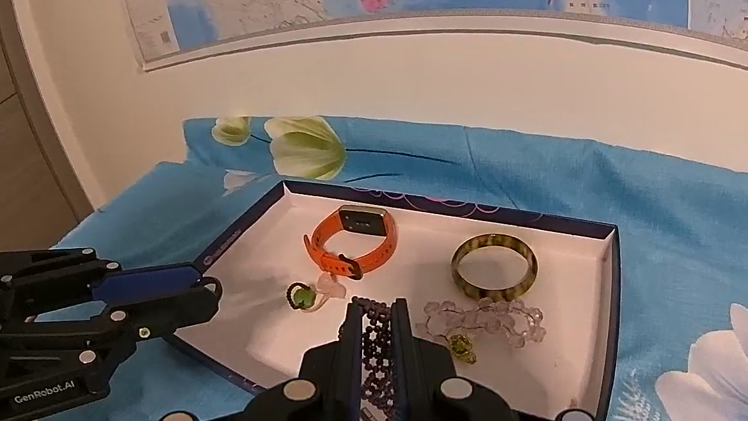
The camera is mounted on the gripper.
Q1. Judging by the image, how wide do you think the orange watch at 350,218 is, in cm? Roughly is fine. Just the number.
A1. 7

